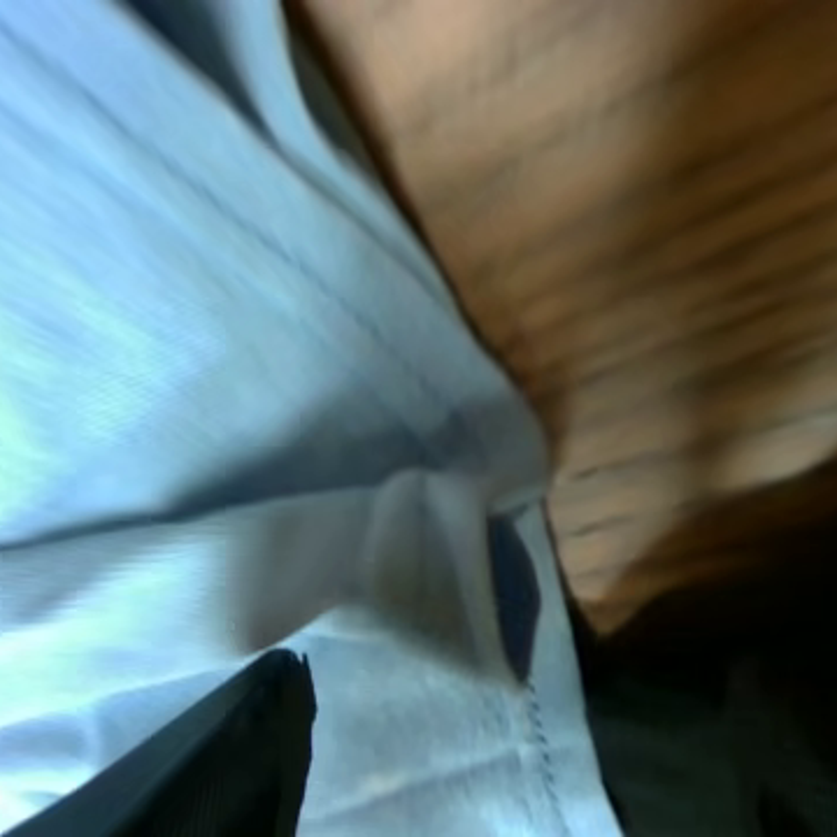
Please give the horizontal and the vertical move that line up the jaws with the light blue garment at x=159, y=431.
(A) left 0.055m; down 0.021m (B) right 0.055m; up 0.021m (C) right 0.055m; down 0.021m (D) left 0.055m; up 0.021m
D
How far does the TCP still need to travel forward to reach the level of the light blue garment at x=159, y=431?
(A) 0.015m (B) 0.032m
B
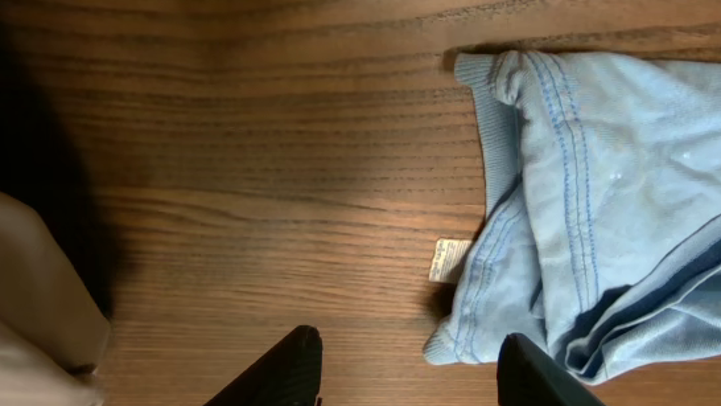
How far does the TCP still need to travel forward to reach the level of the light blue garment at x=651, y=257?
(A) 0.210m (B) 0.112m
B
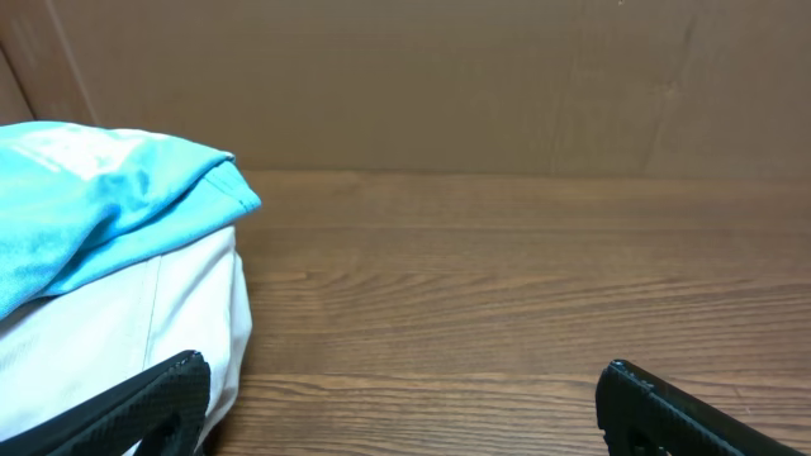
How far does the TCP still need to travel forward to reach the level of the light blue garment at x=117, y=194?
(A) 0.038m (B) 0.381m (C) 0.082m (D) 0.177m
D
